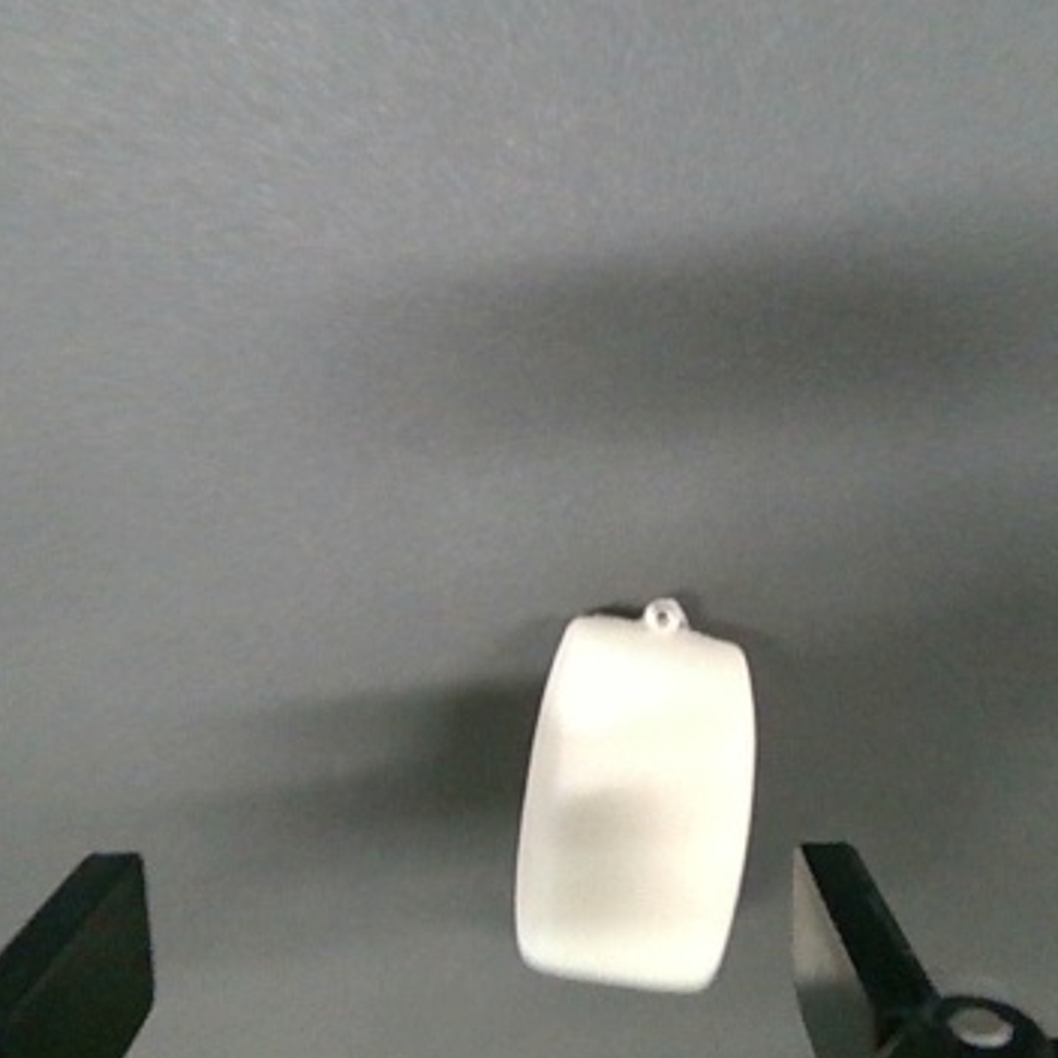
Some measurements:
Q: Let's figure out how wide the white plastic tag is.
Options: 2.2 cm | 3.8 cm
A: 3.8 cm
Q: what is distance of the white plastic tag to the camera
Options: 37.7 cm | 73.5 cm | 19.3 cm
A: 19.3 cm
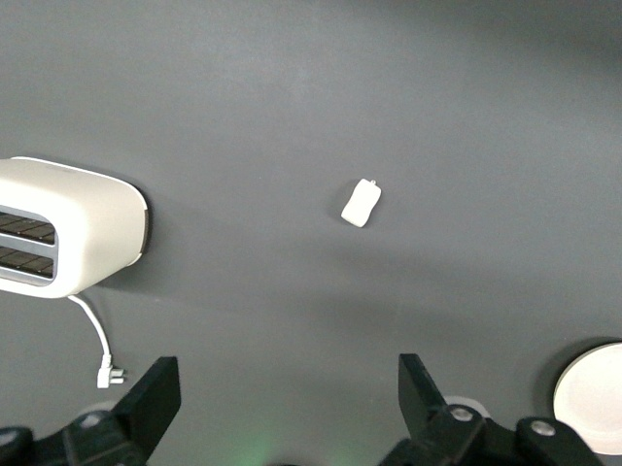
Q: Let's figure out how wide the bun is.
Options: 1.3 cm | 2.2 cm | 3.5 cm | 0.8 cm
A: 3.5 cm
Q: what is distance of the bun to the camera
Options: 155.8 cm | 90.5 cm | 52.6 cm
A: 52.6 cm
